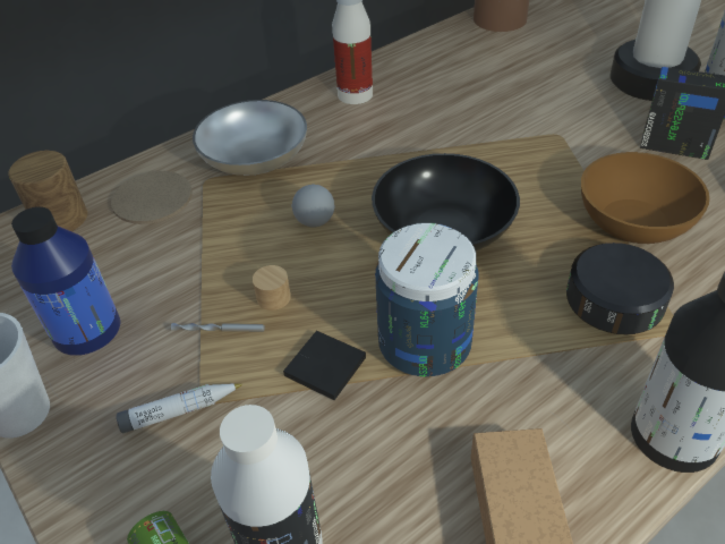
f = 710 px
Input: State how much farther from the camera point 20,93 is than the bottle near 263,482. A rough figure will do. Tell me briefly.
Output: 49 centimetres, approximately.
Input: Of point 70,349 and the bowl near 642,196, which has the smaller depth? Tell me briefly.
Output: Point 70,349 is the nearer one.
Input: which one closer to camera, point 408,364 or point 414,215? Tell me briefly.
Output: Point 408,364 sits closer.
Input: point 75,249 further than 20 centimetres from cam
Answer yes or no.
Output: Yes.
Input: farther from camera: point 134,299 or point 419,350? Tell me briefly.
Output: Point 134,299 sits farther back.
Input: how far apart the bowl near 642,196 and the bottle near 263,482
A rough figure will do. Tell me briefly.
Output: My estimate is 51 centimetres.
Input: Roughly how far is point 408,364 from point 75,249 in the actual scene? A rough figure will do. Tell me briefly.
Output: Just about 28 centimetres.
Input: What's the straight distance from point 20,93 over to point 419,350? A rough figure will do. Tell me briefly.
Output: The distance is about 65 centimetres.
